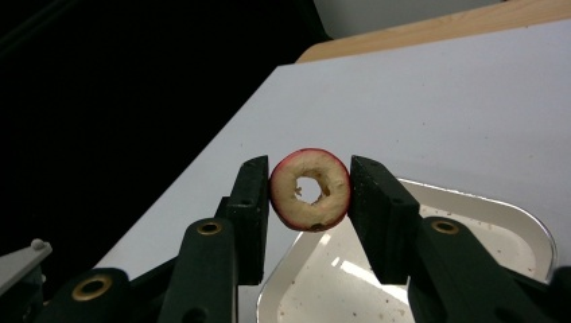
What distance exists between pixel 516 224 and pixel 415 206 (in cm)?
14.7

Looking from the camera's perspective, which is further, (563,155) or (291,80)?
(291,80)

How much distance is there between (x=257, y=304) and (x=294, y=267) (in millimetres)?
40

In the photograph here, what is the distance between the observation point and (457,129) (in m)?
0.247

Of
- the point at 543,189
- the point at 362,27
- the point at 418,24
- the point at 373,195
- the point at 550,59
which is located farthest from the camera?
the point at 362,27

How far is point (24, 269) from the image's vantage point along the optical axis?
0.159m

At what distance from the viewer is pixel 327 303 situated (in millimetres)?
208

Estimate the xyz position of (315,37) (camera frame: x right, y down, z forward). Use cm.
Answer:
(14.9, -60.0, 141.0)

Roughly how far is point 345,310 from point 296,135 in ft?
0.768

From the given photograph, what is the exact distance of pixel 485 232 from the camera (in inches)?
7.15

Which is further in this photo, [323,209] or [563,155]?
[563,155]

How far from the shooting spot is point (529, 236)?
162 millimetres

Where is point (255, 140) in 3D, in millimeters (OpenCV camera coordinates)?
(-45, -31, 443)

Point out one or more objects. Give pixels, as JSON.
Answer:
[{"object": "red-skinned fruit ring", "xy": [310, 189]}]

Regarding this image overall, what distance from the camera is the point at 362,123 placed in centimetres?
32.5

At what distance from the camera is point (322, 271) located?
8.98 inches

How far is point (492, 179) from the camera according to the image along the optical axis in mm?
203

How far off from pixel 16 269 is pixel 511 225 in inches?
11.03
